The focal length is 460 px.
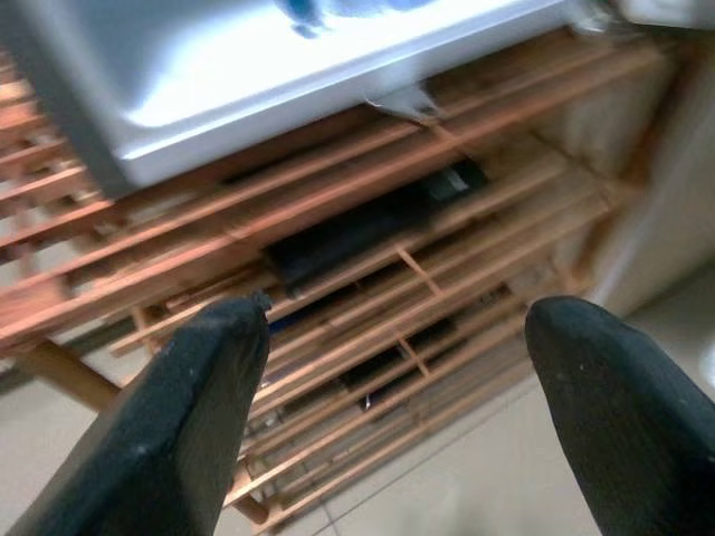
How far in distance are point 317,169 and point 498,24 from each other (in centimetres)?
15.8

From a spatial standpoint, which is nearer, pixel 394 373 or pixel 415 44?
pixel 415 44

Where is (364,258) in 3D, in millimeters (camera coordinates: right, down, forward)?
(3, -8, 424)

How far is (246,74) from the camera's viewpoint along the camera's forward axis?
9.94 inches

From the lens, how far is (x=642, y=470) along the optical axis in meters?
0.06

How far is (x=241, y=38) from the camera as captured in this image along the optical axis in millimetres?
272

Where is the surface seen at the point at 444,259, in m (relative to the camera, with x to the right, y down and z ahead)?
(0.081, -0.008, 0.445)

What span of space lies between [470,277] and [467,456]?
469 mm

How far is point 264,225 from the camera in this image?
24.6 cm

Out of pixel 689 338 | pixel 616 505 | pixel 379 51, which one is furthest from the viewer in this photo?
pixel 689 338

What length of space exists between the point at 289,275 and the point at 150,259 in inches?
6.32

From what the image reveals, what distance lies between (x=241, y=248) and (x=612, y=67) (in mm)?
281

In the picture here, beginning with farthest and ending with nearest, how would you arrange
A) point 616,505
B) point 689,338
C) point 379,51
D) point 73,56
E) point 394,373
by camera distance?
point 689,338 > point 394,373 > point 379,51 > point 73,56 > point 616,505

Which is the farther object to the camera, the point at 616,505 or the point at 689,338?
the point at 689,338

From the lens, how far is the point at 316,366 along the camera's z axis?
395 millimetres

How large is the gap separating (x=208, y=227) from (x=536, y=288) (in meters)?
0.54

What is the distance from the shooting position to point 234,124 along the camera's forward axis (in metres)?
0.25

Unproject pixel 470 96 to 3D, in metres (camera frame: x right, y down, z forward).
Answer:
(0.071, -0.111, 0.295)

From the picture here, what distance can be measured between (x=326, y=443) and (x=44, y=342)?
0.42 meters

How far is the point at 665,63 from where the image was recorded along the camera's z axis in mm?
333

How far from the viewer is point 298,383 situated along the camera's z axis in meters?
0.40

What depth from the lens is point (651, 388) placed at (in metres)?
0.06

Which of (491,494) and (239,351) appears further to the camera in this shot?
(491,494)
